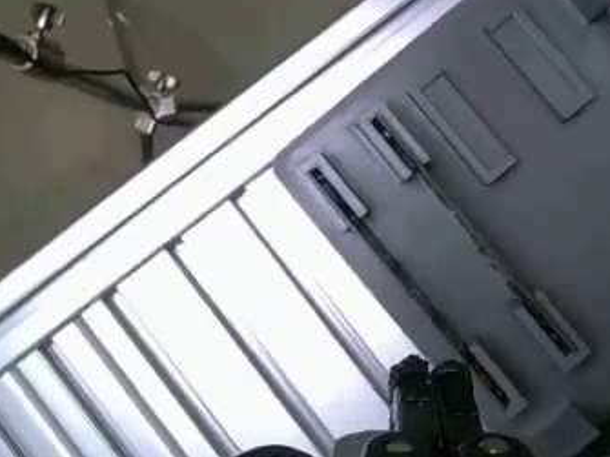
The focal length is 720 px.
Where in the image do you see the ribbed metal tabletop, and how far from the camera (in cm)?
[183,326], 35.6 cm

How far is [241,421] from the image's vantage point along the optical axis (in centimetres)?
35.1

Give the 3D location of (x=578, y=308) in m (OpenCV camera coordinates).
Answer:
(0.126, 0.037, 0.321)

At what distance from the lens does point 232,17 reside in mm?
1182

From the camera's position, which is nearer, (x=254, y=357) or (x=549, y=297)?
(x=549, y=297)

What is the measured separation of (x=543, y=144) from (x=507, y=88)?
0.103 ft

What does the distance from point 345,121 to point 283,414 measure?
0.143 meters

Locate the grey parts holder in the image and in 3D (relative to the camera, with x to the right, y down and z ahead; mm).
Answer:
(554, 199), at (116, -13, 323)

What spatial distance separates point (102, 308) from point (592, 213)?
0.237 m

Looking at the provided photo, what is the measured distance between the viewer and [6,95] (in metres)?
1.238

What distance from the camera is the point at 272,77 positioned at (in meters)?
0.348

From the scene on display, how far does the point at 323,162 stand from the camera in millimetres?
316

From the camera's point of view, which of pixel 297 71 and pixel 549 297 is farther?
pixel 297 71

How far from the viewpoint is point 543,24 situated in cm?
32.3

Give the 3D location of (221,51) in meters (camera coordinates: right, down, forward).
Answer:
(-0.136, -0.291, 1.182)

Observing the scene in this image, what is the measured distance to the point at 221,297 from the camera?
0.355 metres

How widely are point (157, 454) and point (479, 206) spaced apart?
0.193 m

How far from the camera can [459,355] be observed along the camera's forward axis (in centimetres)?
32.3
